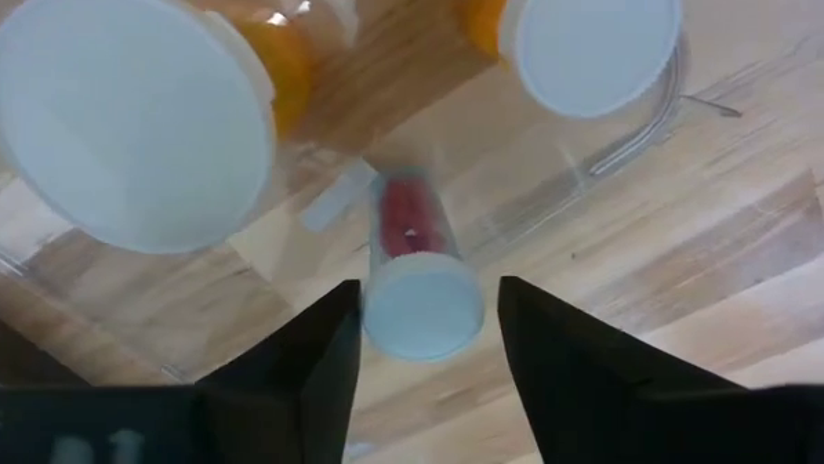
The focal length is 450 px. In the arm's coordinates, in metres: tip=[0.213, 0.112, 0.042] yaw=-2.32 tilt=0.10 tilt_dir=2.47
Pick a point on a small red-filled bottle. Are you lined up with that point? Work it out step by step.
Small red-filled bottle: pixel (413, 269)
Going straight down, the gripper lands at: (427, 297)
Gap right in the picture ≈ -0.004 m
Gap up in the picture ≈ 0.016 m
Picture right, in the arm's axes = (cos(yaw), sin(yaw)) = (cos(-2.32), sin(-2.32)) = (-0.681, -0.732)
Picture up, in the arm's axes = (-sin(yaw), cos(yaw)) = (0.732, -0.681)
Move = gap right · picture right + gap up · picture up = -0.004 · (-0.681, -0.732) + 0.016 · (0.732, -0.681) = (0.014, -0.008) m
Goal = tip + move = (0.213, 0.112) + (0.014, -0.008) = (0.227, 0.104) m
Distance to move = √(0.014² + (-0.008)²) = 0.016 m
Lined up (within 0.02 m)? 0.016 < 0.02, so yes
